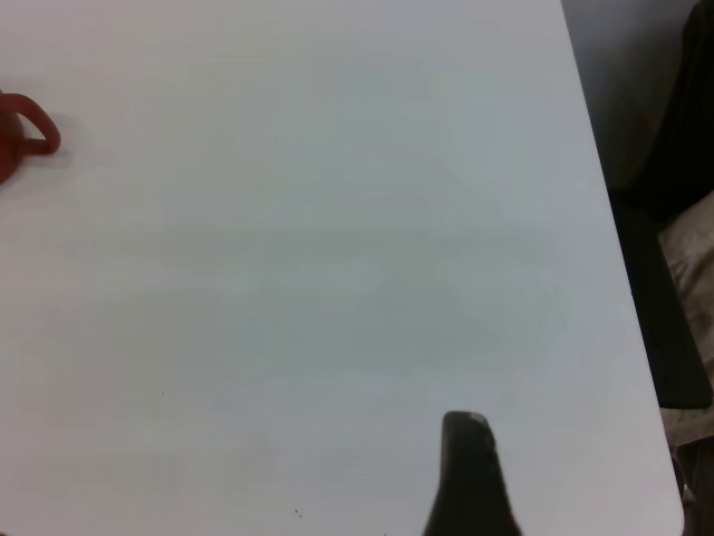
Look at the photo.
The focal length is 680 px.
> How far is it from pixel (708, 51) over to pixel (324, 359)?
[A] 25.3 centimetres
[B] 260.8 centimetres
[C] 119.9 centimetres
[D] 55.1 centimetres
[D] 55.1 centimetres
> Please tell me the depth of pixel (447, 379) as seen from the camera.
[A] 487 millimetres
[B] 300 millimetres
[A] 487 millimetres
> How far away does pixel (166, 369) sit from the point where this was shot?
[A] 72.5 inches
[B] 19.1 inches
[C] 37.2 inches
[B] 19.1 inches
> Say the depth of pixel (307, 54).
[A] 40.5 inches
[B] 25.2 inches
[B] 25.2 inches
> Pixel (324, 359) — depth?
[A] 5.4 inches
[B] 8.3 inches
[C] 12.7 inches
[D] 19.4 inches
[D] 19.4 inches
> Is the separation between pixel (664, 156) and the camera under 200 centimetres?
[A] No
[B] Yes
[B] Yes
